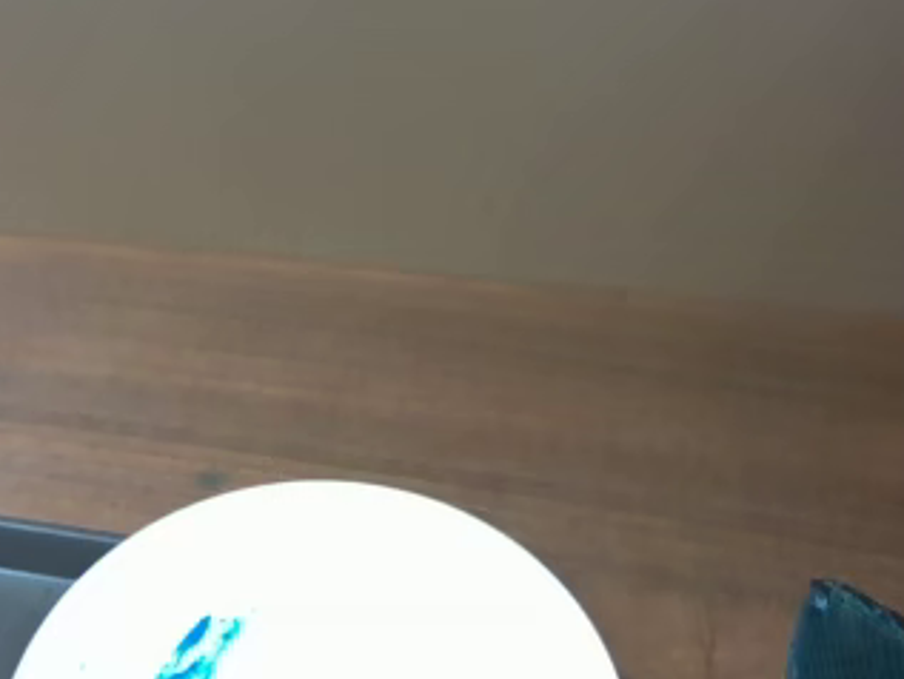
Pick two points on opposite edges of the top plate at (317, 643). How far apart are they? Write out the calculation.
Actual size ≈ 18.0 cm
Opposite edges: (32, 640), (600, 640)
Size in the image = 600 - 32 = 568 px
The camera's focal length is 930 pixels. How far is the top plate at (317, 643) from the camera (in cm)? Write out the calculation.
Depth = focal length · actual size / size in the image = 930 · 18.0 / 568 = 29.5 cm
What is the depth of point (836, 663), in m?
0.09
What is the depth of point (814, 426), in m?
0.47
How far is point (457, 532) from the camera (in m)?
0.33
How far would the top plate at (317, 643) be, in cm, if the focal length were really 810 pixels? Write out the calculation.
Depth = focal length · actual size / size in the image = 810 · 18.0 / 568 = 25.7 cm
